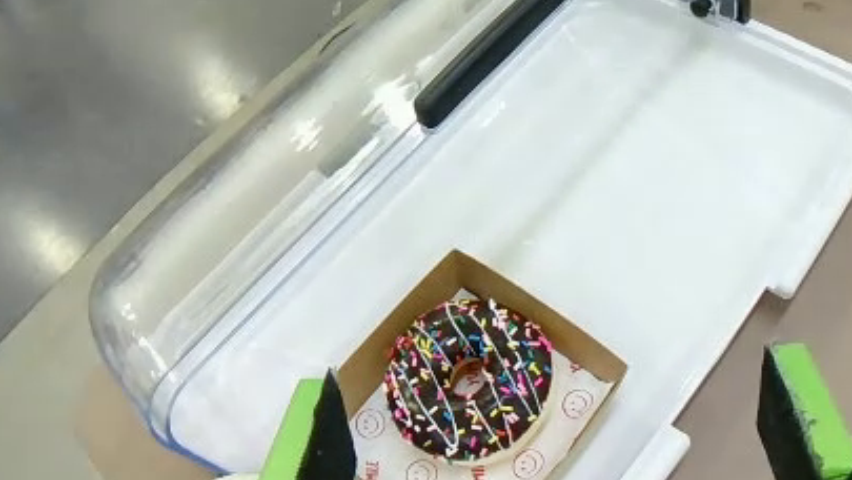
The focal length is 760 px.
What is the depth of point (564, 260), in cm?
46.9
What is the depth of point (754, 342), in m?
0.422
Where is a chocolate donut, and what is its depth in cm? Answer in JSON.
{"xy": [472, 371], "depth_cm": 39.5}
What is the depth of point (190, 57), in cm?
203.7
